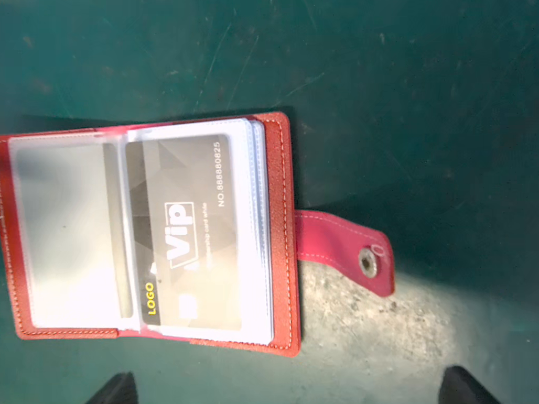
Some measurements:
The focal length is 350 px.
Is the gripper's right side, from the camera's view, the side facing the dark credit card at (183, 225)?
No

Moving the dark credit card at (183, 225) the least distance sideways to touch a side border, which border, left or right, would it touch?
Left

